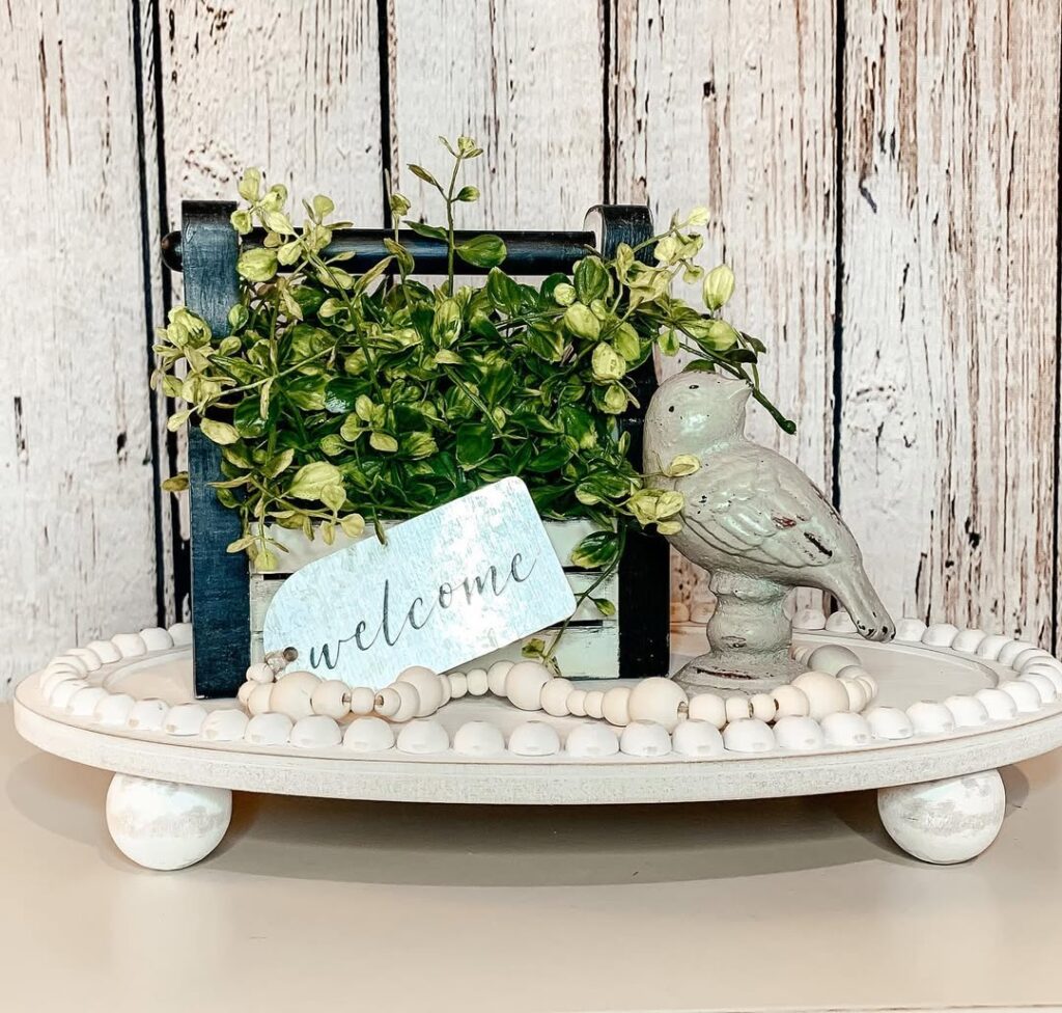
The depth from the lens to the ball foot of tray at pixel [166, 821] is 60.9 cm.
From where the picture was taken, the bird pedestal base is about 66.9 cm away.
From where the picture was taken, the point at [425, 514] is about 66.7 cm away.
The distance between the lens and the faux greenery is 66.2 cm.
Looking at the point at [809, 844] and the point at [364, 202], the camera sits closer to the point at [809, 844].
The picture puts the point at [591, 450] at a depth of 67.2 cm.
